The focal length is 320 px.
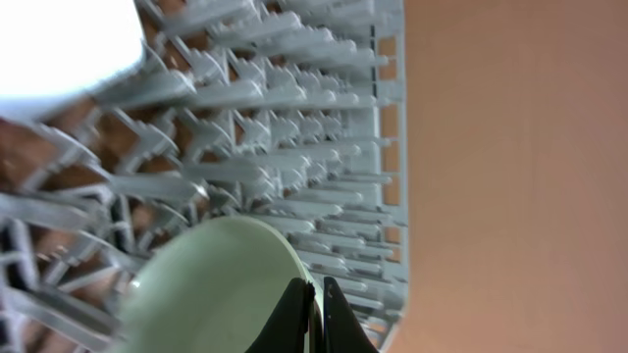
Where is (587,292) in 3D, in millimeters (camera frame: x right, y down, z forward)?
(387, 164, 441)

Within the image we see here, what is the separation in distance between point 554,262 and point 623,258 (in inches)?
2.86

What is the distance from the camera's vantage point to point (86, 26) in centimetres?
11.5

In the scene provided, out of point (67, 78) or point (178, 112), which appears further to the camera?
point (178, 112)

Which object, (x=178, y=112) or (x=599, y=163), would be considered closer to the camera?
(x=178, y=112)

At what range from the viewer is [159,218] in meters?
0.235

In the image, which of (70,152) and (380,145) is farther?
(380,145)

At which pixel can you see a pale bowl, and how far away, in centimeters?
(212, 284), 14.8 centimeters

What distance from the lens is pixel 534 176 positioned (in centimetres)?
44.5

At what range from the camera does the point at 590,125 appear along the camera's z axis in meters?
0.404

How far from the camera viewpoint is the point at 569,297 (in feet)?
1.486

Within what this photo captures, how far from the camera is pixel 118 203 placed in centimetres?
20.4

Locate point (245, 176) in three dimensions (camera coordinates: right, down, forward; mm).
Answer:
(-47, 1, 229)

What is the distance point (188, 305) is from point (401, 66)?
1.383 ft

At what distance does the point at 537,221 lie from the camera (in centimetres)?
45.4

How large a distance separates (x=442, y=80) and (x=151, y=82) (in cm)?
41.9

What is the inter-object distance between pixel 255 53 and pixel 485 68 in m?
0.325

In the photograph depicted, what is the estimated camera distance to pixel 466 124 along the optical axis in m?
0.469
